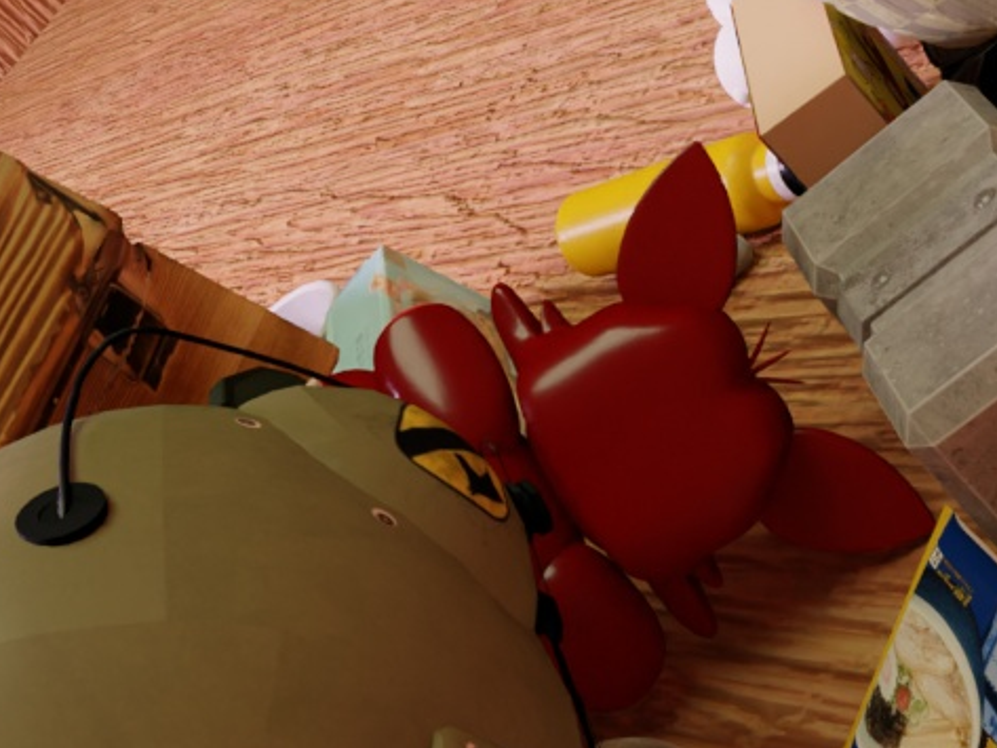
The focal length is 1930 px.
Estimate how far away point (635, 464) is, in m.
0.62
